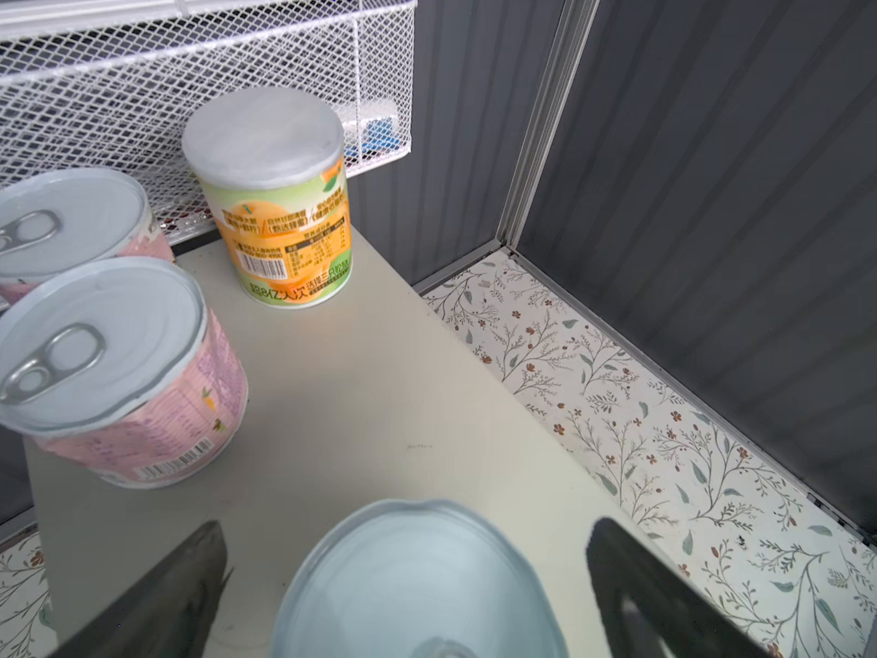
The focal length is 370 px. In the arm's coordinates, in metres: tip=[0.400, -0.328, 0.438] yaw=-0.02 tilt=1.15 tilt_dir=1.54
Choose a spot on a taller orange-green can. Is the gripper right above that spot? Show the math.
Taller orange-green can: at (273, 193)
Where the gripper would land: (402, 553)
Gap right in the image ≈ -0.059 m
Gap up in the image ≈ 0.133 m
Image right, in the arm's axes = (cos(yaw), sin(yaw)) = (cos(-0.02), sin(-0.02)) = (1.000, -0.020)
Image up, in the arm's axes = (-sin(yaw), cos(yaw)) = (0.020, 1.000)
Move = gap right × image right + gap up × image up = -0.059 × (1.000, -0.020) + 0.133 × (0.020, 1.000) = (-0.056, 0.134) m
New position = tip + move = (0.400, -0.328) + (-0.056, 0.134) = (0.344, -0.194) m
Distance to move = √((-0.056)² + 0.134²) = 0.145 m
Lined up (within 0.02 m)? 0.145 ≥ 0.02, so no
